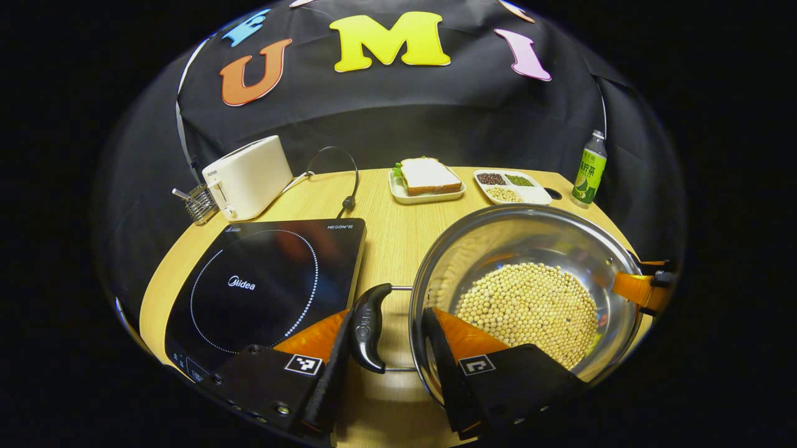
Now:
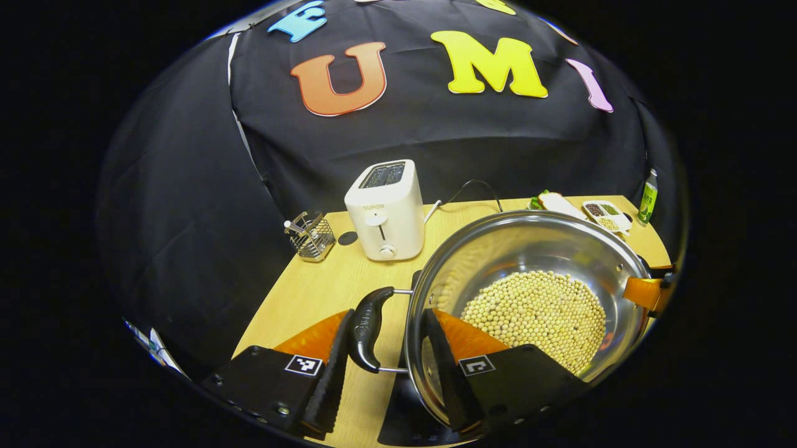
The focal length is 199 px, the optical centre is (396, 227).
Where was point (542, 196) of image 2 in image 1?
[406, 162]
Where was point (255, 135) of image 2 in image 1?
[189, 126]
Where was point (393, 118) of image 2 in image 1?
[282, 101]
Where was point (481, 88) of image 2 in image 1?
[367, 64]
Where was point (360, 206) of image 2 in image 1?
[209, 174]
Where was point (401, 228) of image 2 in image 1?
[233, 190]
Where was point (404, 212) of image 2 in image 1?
[232, 176]
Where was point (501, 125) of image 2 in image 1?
[384, 95]
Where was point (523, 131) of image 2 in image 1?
[411, 99]
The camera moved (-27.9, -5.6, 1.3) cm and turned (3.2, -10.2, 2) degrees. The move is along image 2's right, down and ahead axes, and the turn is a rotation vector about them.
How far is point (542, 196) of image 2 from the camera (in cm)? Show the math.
Match in image 1: (406, 162)
Lens distortion: too large to triangulate
Estimated depth ≈ 41.0 cm
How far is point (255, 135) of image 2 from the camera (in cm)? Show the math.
Match in image 1: (189, 126)
Lens distortion: too large to triangulate
Estimated depth ≈ 50.3 cm
